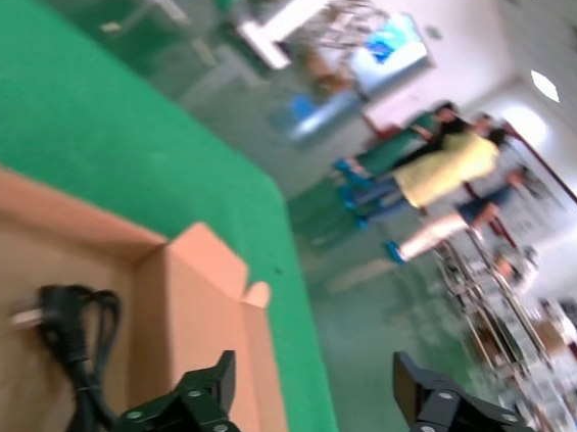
> If I'm looking through this camera, how far away is point x=217, y=209? [meters] No need to be exact.
0.6 meters
> please estimate depth for point x=382, y=249
[meters] No need to be exact.
4.0 meters
> Is point x=540, y=148 less than 12 meters out from the lens?
Yes
> What's the z-distance of point x=240, y=414 from the camera? [meters] No need to be exact.
0.4 meters
> Give the depth of point x=537, y=5 relative to the camera. [meters] No need to be exact.
4.7 meters
> how about point x=283, y=144, is it farther than 7.8 meters from the camera
No
